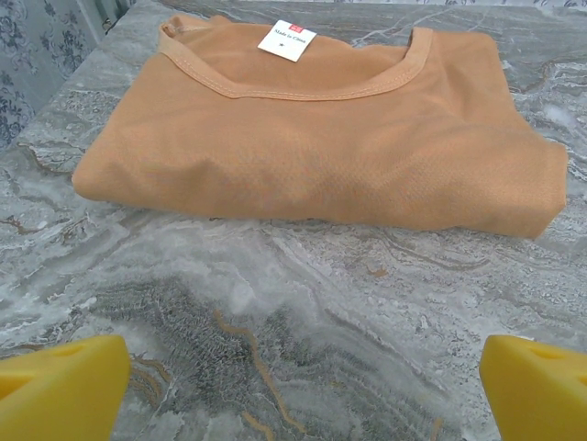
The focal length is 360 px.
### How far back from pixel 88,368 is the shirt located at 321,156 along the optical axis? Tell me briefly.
About 8.9 cm further away.

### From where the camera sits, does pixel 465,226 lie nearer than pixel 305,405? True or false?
false

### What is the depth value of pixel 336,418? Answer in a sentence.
That's 13.7 cm.

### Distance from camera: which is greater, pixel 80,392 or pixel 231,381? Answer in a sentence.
Pixel 231,381 is the more distant one.

